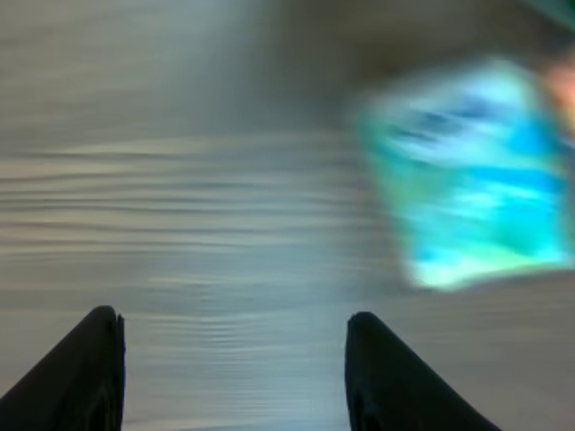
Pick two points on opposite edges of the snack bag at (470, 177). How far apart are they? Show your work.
Actual size ≈ 5.7 cm
Edge pixels: (384, 201), (557, 154)
Apparent size = √((557 − 384)² + (201 − 154)²) = 179 px
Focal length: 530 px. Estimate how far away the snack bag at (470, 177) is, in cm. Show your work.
Distance = focal length × actual size / apparent size = 530 × 5.7 / 179 = 16.9 cm
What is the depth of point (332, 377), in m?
0.258
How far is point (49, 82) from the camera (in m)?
0.209
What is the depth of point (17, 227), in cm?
24.3
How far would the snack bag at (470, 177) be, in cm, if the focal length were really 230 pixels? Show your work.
Distance = focal length × actual size / apparent size = 230 × 5.7 / 179 = 7.3 cm
